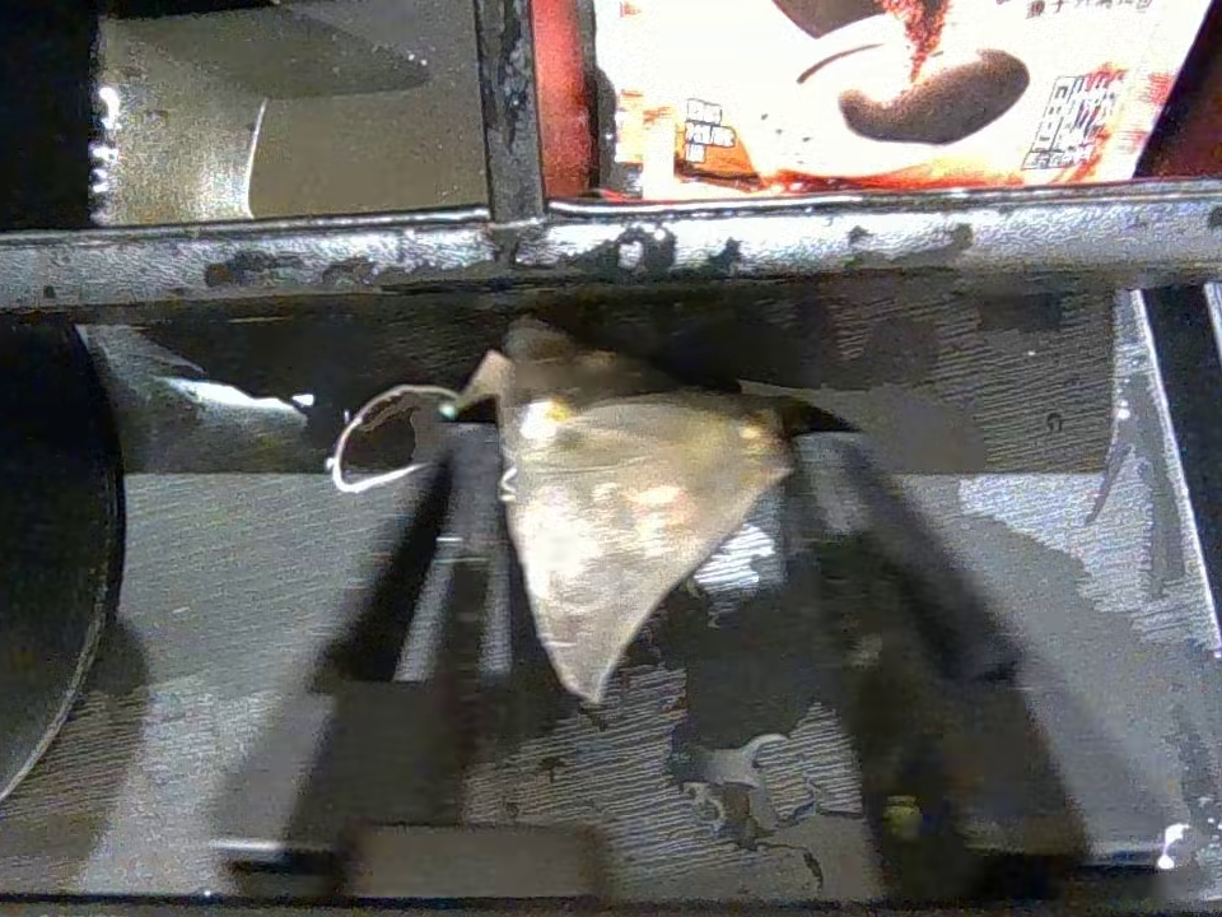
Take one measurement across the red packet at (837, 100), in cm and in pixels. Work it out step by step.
Physical size ≈ 6.7 cm
Opposite edges: (601, 100), (1166, 100)
Size in the image = 1166 - 601 = 565 px
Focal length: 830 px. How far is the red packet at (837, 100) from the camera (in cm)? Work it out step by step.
Depth = focal length * physical size / size in the image = 830 * 6.7 / 565 = 9.8 cm
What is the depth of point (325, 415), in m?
0.138
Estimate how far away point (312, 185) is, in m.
0.133
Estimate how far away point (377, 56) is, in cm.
13.1
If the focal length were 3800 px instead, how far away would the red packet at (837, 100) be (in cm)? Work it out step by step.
Depth = focal length * physical size / size in the image = 3800 * 6.7 / 565 = 45.1 cm
